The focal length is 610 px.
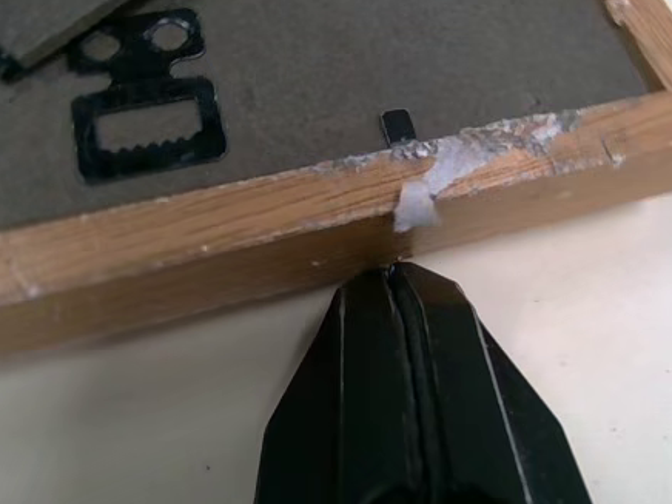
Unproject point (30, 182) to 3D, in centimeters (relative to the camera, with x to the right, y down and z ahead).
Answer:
(-4.4, -1.0, 8.7)

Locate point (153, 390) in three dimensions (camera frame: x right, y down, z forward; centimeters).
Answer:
(-2.8, 2.2, 9.6)

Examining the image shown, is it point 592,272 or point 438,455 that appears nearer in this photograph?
point 438,455

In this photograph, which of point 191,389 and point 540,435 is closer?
point 540,435

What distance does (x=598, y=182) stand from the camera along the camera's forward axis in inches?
3.72

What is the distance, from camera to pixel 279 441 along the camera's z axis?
0.063 m

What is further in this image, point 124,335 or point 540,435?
point 124,335

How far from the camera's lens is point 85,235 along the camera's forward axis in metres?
0.079

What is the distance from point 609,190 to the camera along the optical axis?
0.324ft

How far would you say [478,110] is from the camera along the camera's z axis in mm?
99

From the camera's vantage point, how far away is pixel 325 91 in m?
0.098

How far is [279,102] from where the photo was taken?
0.097 meters

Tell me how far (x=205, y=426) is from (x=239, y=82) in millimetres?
54

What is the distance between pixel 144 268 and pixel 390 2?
66mm

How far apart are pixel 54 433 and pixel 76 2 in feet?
0.225

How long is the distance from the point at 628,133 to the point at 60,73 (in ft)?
0.294

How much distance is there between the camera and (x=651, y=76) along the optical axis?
10.0cm

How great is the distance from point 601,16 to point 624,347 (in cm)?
6.0

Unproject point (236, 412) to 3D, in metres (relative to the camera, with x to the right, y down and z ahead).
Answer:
(-0.015, 0.025, 0.095)

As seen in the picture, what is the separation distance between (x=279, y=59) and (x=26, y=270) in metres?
0.051

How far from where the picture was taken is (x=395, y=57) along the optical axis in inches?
4.03
